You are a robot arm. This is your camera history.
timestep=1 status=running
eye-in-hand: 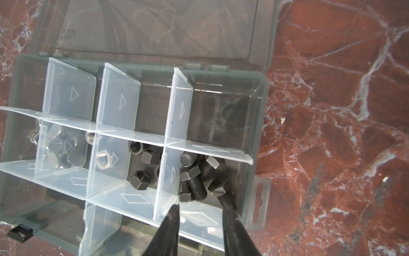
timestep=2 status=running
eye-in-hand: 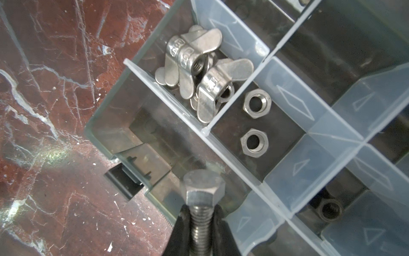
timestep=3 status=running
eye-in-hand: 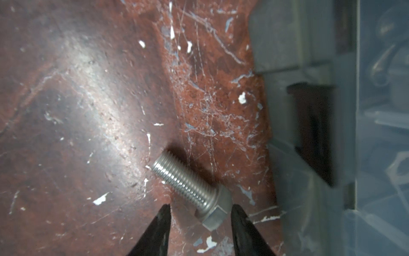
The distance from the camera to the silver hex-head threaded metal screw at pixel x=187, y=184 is 8.5 centimeters.
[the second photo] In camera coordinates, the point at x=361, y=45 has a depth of 11.0 centimeters.
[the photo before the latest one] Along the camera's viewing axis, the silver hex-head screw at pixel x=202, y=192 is 7.5 centimeters out.
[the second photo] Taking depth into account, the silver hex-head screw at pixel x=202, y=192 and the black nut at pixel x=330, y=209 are 13.6 centimeters apart.
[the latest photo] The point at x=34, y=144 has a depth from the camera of 8.7 centimeters.
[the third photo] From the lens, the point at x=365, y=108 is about 8.9 centimeters away.
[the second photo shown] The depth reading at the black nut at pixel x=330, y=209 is 13.2 centimeters.
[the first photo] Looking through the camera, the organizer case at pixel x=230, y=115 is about 16.6 centimeters away.
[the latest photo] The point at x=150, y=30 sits 7.8 centimeters from the camera.
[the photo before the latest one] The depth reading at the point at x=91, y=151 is 17.2 centimeters.
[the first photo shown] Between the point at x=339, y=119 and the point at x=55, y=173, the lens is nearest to the point at x=339, y=119.
